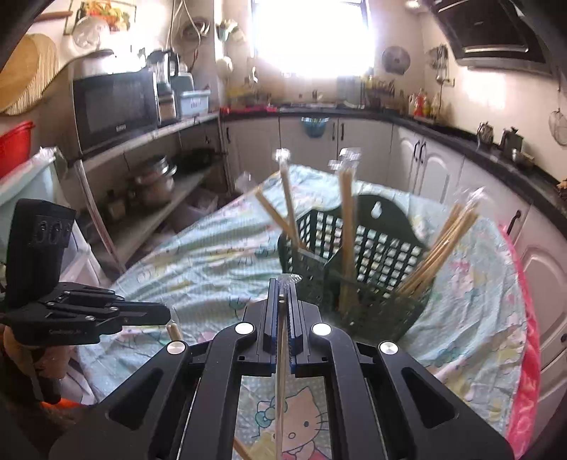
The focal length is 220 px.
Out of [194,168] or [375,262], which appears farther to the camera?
[194,168]

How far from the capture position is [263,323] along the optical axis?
86 millimetres

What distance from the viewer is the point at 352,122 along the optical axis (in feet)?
4.338

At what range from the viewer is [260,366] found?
0.215ft

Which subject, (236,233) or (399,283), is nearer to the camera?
(399,283)

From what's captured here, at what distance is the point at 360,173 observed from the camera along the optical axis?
153.6cm

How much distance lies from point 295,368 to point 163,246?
1.453 feet

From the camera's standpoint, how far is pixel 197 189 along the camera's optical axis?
1.339m

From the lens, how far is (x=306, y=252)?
0.239 meters

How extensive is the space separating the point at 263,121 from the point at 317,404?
155.3 cm

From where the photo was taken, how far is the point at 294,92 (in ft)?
5.617

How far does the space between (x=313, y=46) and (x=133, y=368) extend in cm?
233.0

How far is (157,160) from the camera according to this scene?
871mm

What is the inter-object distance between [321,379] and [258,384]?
7.3 cm

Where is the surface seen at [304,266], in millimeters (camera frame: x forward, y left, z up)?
(247, -26, -39)

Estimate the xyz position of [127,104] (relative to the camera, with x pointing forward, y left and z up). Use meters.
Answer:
(0.536, 0.560, 0.464)

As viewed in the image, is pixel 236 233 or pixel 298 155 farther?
pixel 298 155
